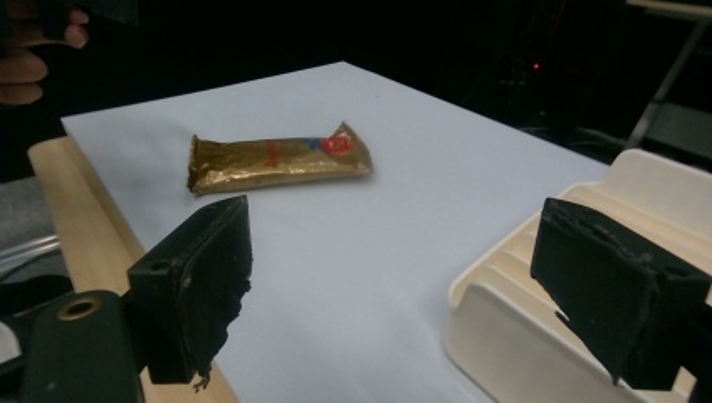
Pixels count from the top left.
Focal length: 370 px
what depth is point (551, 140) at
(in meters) Around 1.880 meters
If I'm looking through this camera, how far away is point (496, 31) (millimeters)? Around 1540 millimeters
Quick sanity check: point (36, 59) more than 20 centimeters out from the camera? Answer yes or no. Yes
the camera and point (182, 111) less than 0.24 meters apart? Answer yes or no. No
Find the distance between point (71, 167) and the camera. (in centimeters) Around 43.3 centimeters
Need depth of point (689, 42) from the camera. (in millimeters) Around 1306 millimeters
